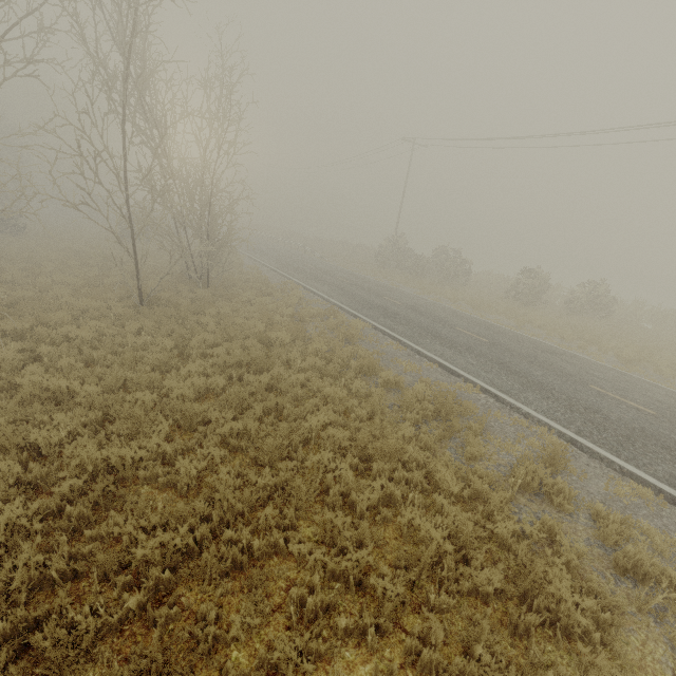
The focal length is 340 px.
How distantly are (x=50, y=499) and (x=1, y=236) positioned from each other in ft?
97.2

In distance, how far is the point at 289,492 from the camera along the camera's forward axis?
5305mm

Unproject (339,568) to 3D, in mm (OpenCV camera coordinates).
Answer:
(20, 2955, 4328)

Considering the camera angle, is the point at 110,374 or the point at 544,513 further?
the point at 110,374

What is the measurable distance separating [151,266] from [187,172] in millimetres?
7120

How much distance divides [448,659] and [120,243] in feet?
48.4

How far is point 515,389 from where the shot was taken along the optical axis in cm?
1039

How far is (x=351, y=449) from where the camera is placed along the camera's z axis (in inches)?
267

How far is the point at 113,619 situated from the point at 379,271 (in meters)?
30.4

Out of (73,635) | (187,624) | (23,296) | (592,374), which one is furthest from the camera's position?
(23,296)

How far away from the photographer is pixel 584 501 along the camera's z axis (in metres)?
6.39

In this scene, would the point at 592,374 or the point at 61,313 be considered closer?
the point at 61,313

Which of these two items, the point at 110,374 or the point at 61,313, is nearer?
the point at 110,374

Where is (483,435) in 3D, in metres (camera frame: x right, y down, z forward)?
(3.41, 2.29, 7.93)

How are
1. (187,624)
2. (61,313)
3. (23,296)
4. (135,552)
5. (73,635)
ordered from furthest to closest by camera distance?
(23,296)
(61,313)
(135,552)
(187,624)
(73,635)

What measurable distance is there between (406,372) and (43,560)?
9.19m

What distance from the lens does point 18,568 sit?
13.4 feet

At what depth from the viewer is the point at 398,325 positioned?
1533 cm

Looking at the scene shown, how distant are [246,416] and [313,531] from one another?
3.14m

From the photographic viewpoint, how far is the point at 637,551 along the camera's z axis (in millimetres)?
5004

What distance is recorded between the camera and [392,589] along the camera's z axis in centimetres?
451

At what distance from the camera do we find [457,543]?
5098 mm
